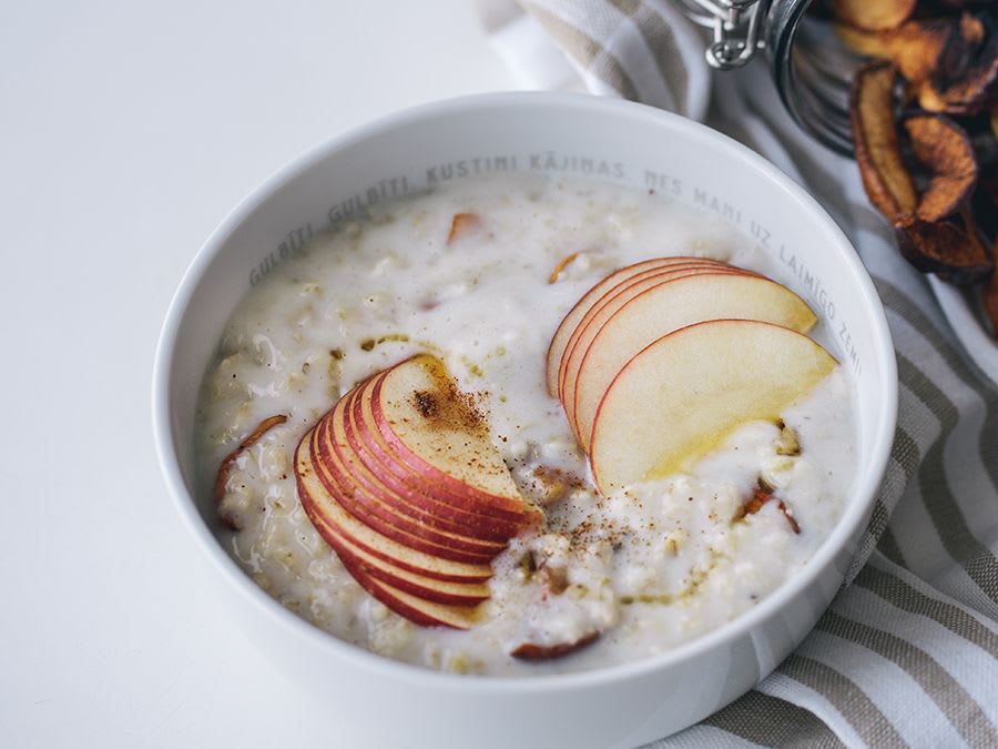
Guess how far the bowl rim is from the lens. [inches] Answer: about 15.4 inches
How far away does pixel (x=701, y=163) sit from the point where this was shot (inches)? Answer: about 18.7 inches
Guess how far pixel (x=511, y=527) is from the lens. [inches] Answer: about 16.8 inches
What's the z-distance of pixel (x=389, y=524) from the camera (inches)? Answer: about 16.6 inches
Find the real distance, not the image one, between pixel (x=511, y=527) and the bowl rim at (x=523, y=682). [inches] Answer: about 1.8 inches
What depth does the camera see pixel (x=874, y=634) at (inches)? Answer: about 17.8 inches
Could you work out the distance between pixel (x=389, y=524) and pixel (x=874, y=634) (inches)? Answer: about 4.4 inches
